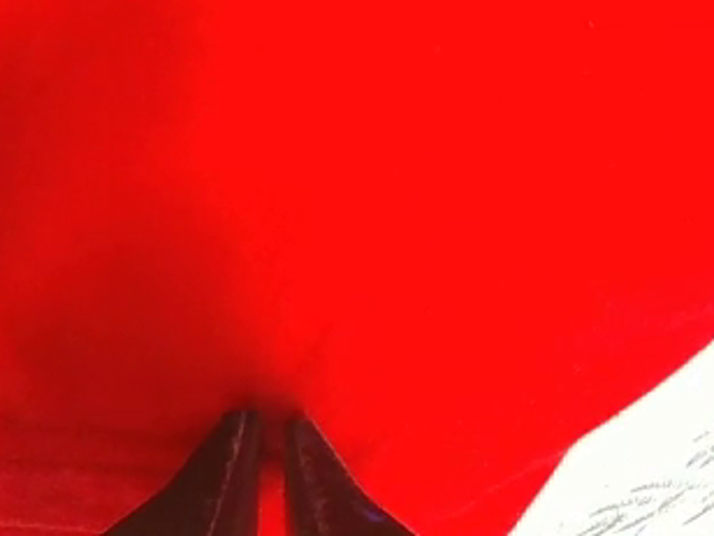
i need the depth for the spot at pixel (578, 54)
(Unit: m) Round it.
The camera is separated from the spot at pixel (578, 54) by 0.12 m.
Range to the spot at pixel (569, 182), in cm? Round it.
Looking through the camera, the spot at pixel (569, 182) is about 13 cm away.
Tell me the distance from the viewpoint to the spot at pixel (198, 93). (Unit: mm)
From the viewpoint of this photo, the spot at pixel (198, 93) is 111 mm away.
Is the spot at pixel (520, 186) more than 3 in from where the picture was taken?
Yes.
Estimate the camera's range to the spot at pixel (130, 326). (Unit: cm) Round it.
The camera sees the spot at pixel (130, 326) at a depth of 13 cm.
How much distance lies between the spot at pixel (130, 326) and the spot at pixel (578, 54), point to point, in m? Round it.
The segment joining the spot at pixel (130, 326) and the spot at pixel (578, 54) has a length of 0.07 m.
